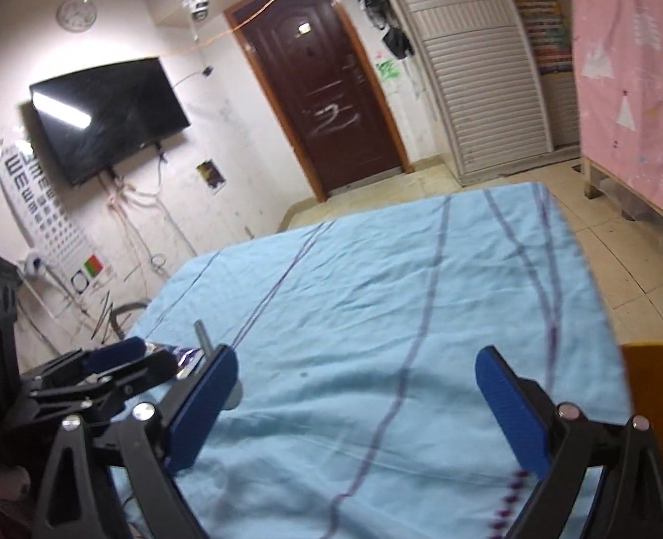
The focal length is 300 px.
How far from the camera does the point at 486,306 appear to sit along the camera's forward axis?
0.174 meters

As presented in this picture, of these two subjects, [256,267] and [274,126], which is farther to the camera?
[274,126]

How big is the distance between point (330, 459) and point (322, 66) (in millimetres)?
2601

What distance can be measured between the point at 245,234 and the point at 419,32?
1.753m

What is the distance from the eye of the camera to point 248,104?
88.41 inches

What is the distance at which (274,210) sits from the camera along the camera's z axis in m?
2.522

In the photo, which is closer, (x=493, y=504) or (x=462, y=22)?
(x=493, y=504)

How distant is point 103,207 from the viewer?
0.999m

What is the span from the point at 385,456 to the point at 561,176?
208.4 cm

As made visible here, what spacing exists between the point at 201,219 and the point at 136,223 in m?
0.487

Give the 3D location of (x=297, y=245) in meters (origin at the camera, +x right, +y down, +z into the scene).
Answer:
(-0.043, -0.030, 0.368)

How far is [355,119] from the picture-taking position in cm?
228.2

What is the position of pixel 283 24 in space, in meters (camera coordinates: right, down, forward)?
(-0.445, -2.017, 1.840)

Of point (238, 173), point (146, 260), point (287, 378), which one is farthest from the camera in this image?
point (238, 173)

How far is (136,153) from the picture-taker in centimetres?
120.7

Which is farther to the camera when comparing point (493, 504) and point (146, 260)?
point (146, 260)

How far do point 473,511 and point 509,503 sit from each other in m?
0.016

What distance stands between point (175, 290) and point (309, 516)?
1.407 feet

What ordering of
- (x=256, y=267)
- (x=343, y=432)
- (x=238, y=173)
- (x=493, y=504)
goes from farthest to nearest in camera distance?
(x=238, y=173) > (x=256, y=267) > (x=343, y=432) > (x=493, y=504)

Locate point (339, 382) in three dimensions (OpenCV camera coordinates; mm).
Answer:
(4, 71, 179)

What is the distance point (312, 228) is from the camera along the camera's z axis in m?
0.385

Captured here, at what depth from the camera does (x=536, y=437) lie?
0.058m

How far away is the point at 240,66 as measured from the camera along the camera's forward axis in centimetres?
203.6
